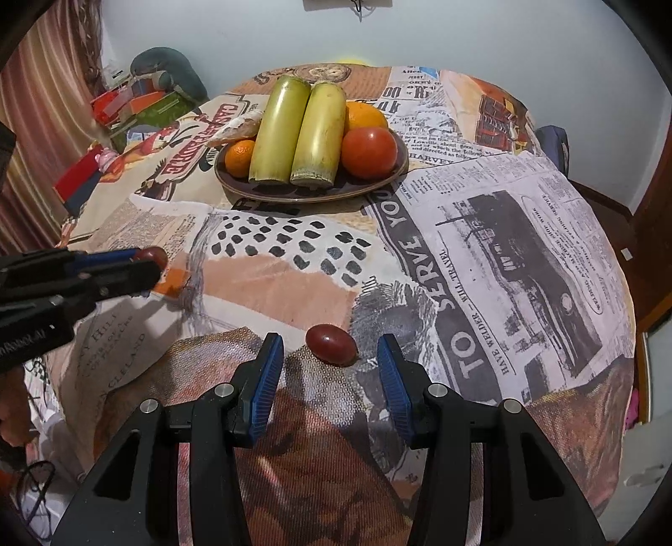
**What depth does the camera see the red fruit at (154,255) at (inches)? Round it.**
About 5 in.

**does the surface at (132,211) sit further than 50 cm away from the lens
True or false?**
False.

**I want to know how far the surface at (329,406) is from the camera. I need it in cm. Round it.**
About 13 cm.

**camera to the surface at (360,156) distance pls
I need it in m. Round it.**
About 0.19 m.

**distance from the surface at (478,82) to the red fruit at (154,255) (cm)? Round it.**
About 61 cm.

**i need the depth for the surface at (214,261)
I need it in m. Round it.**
About 0.18 m.

